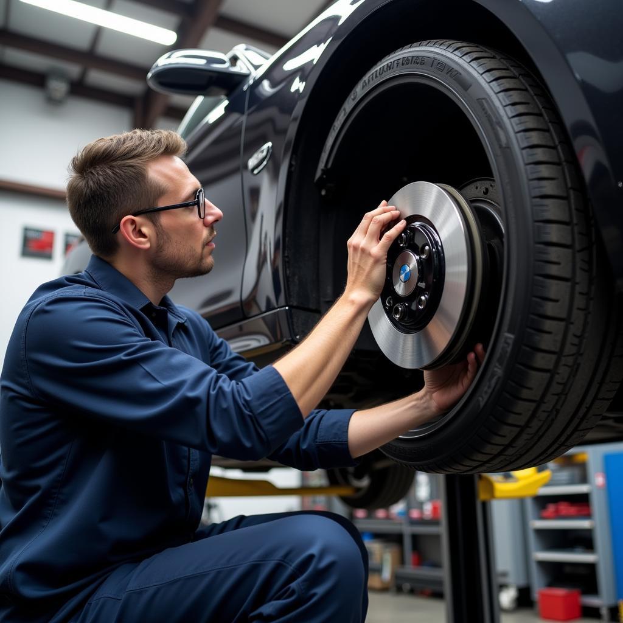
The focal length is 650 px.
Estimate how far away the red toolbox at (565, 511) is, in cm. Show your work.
Edge pixels: (540, 511), (590, 509)
True span ~ 32.6 cm
Span in the image = sqrt((590 - 540)**2 + (511 - 509)**2) = 50 px
Distance from the camera = focal length * true span / span in the image = 650 * 32.6 / 50 = 423.8 cm
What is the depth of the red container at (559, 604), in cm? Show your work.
Edge pixels: (537, 604), (581, 605)
True span ~ 26.2 cm
Span in the image = sqrt((581 - 537)**2 + (605 - 604)**2) = 44 px
Distance from the camera = focal length * true span / span in the image = 650 * 26.2 / 44 = 387.0 cm
